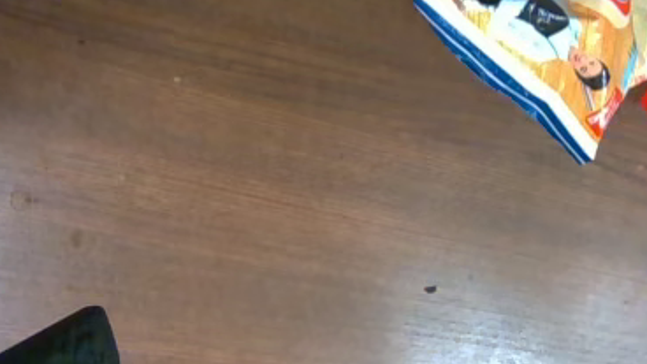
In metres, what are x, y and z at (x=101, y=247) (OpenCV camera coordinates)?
(-0.126, 0.036, 0.353)

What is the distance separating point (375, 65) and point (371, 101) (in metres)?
0.02

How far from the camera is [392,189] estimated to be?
357 millimetres

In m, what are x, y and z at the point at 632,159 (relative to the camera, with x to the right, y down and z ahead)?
(0.210, -0.015, 0.364)

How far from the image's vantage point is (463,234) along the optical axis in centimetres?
37.0

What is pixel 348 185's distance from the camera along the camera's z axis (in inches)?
13.93

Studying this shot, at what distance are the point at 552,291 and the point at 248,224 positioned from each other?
8.36 inches

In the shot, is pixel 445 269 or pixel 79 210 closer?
pixel 79 210

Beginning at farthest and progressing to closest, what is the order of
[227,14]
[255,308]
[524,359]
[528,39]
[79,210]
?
1. [524,359]
2. [255,308]
3. [79,210]
4. [227,14]
5. [528,39]

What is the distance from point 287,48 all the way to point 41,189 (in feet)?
0.51

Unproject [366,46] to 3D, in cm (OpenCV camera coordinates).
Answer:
(2.6, -8.0, 33.0)

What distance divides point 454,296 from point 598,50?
0.19 m

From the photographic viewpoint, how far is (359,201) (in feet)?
1.17

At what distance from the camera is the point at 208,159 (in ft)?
1.12

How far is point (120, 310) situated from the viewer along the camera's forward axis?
0.36m

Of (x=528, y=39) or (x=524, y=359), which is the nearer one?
(x=528, y=39)

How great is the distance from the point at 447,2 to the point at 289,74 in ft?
0.33

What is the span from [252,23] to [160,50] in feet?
0.17

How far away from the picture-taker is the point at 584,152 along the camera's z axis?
0.31 metres

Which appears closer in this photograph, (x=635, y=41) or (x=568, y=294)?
(x=635, y=41)

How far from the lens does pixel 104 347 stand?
10.3cm

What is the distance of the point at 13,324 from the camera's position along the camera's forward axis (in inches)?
14.23

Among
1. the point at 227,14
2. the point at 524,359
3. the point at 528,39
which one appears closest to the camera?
the point at 528,39
